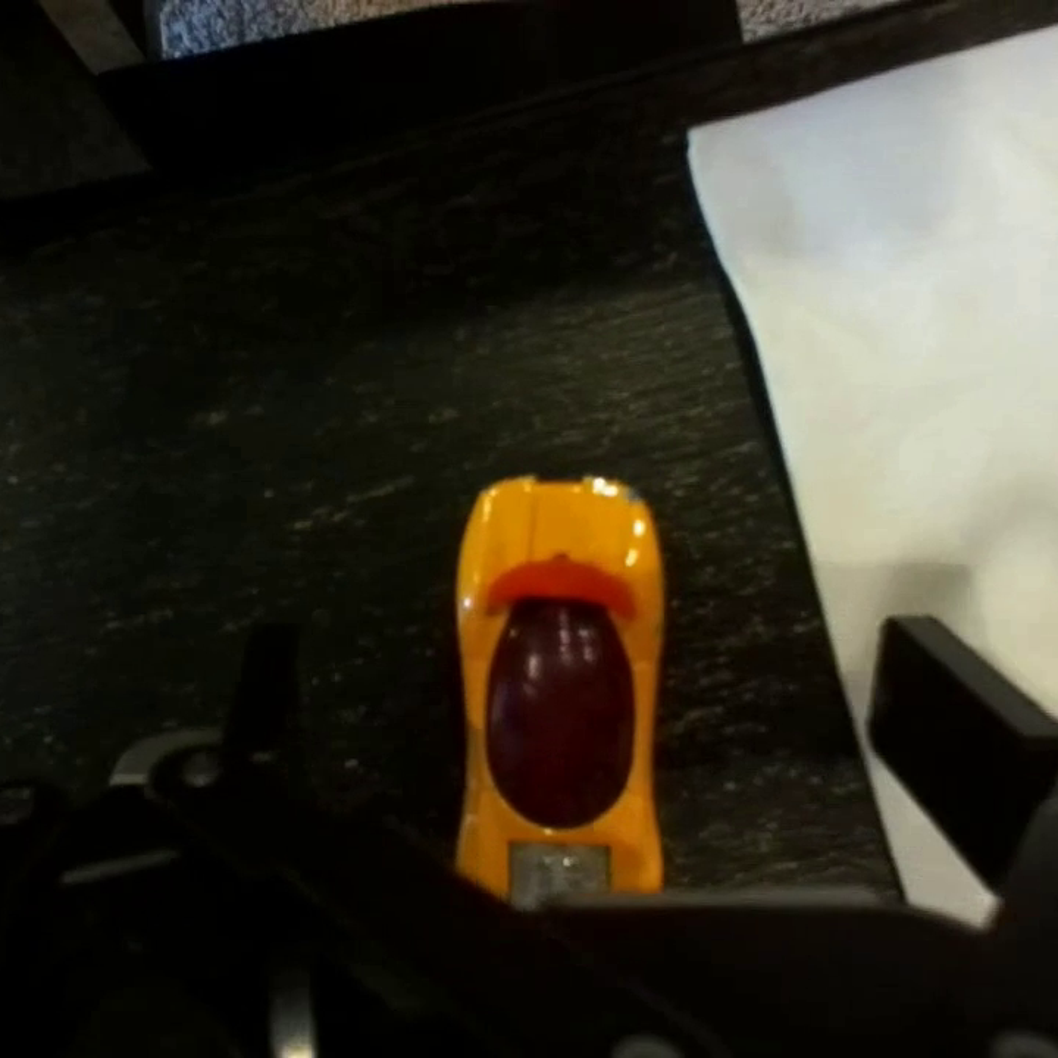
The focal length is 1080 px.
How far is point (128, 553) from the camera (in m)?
0.183
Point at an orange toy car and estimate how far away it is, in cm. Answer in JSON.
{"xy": [562, 707], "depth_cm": 15.2}
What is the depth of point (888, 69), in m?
0.177
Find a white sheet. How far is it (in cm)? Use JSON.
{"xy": [1027, 366], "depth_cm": 17.0}
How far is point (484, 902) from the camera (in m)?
0.089
